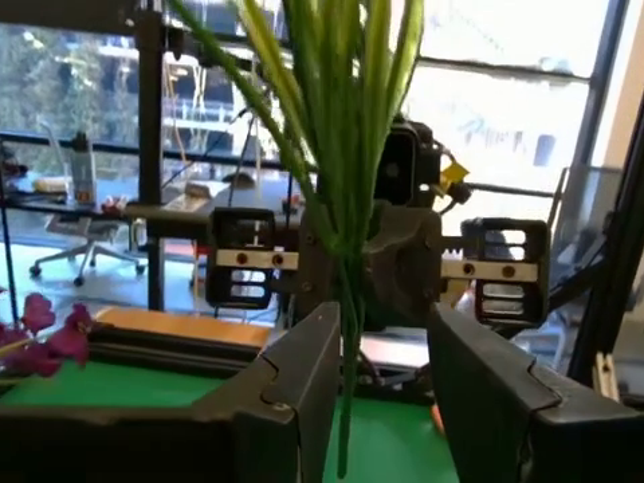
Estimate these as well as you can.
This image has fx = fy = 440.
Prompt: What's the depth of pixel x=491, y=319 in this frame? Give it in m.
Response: Its depth is about 0.223 m.

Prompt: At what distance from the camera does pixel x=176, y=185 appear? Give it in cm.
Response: Maybe 110.3 cm.

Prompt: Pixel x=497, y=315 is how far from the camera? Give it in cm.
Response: Approximately 22.3 cm.

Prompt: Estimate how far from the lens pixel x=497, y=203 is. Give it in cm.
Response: About 332.5 cm.

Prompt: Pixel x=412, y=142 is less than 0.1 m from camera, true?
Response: no

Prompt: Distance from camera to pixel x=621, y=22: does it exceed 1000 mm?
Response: yes

